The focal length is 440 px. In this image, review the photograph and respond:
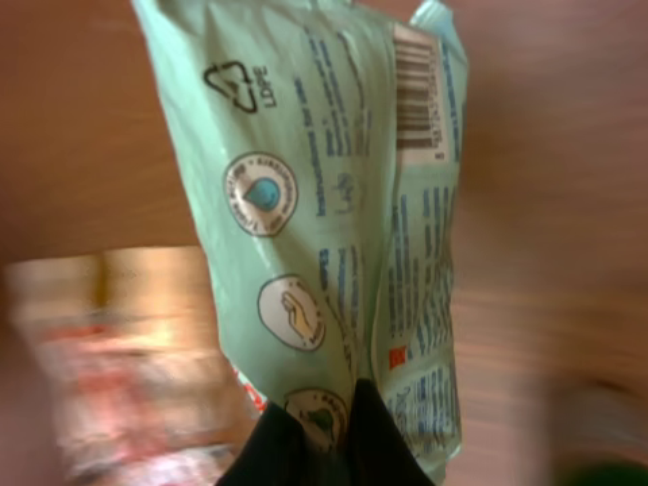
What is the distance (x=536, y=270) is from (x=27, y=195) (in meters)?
0.353

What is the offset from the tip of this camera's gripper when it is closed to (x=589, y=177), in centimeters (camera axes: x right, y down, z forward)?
(12.7, -6.6, 11.4)

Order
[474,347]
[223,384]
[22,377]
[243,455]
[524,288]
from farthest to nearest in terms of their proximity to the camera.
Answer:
1. [22,377]
2. [223,384]
3. [474,347]
4. [524,288]
5. [243,455]

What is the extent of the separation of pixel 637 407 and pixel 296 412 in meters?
0.251

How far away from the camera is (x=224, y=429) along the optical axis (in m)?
0.337

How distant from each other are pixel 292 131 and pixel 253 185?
11 mm

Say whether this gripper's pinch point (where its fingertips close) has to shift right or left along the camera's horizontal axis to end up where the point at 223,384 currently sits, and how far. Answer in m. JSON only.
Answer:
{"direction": "left", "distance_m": 0.078}

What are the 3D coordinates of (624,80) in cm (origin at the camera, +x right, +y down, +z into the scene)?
(13.5, -7.3, 19.2)

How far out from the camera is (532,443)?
10.45 inches

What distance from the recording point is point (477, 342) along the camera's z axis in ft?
0.837

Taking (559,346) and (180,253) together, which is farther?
(180,253)

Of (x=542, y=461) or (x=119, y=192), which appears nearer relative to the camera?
(x=542, y=461)

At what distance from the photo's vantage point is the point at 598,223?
0.702 ft

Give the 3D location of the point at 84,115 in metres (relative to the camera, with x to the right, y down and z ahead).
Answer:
(-0.158, -0.084, 0.291)

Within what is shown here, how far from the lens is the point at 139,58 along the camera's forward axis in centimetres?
26.5

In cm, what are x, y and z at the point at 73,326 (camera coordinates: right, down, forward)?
(-19.7, 6.5, 34.7)

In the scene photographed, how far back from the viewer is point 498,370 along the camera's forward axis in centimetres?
25.6

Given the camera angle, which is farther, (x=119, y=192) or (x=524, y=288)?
(x=119, y=192)

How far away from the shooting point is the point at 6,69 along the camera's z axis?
299mm

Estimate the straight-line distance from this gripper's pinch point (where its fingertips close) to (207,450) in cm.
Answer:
28.6

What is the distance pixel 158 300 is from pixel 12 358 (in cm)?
19.4

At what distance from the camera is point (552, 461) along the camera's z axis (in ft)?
0.868

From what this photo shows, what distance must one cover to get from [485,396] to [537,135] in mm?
156

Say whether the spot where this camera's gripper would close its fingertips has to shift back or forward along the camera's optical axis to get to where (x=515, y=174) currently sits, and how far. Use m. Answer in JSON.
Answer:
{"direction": "forward", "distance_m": 0.124}

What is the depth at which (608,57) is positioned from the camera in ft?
0.628

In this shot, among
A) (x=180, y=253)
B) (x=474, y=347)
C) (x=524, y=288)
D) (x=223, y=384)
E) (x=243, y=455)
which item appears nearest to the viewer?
(x=243, y=455)

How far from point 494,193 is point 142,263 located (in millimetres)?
238
